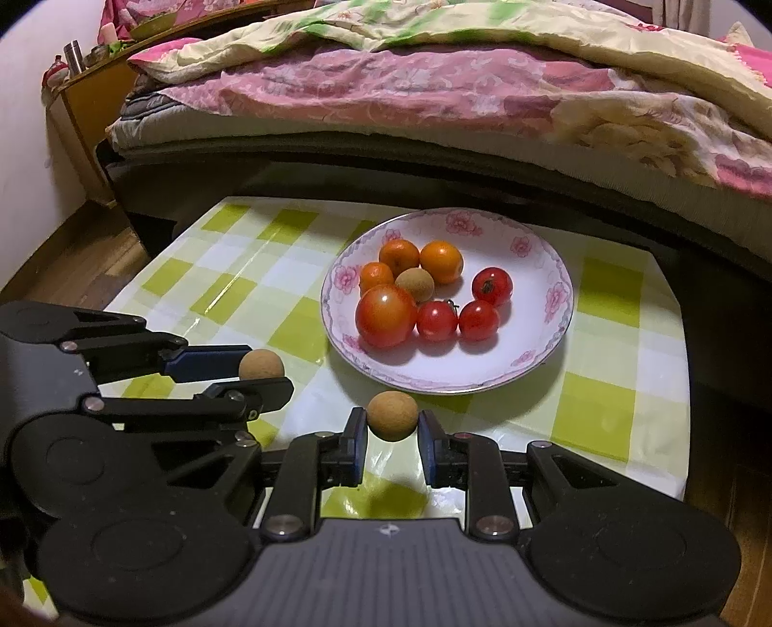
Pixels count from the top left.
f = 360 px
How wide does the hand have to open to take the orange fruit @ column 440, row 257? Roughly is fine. 36 mm
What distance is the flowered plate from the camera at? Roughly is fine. 248 mm
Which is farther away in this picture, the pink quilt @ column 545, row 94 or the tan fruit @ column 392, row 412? the pink quilt
